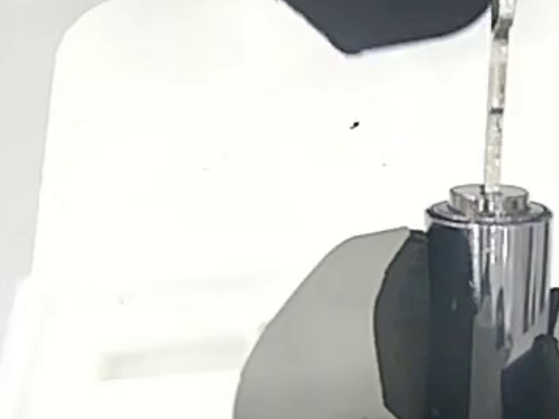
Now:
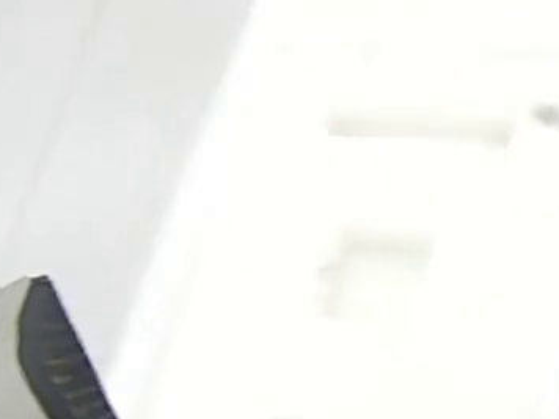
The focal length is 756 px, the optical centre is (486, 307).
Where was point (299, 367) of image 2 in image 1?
out of view
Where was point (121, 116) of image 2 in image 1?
out of view
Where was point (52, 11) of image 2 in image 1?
out of view
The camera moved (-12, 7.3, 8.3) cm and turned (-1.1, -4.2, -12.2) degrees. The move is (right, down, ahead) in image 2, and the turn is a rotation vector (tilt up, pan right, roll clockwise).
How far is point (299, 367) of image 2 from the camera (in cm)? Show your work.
Match in image 1: out of view, so can't triangulate
Depth by eye ≈ 32.1 cm
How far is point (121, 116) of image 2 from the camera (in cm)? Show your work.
Match in image 1: out of view, so can't triangulate
Depth by eye ≈ 124.2 cm
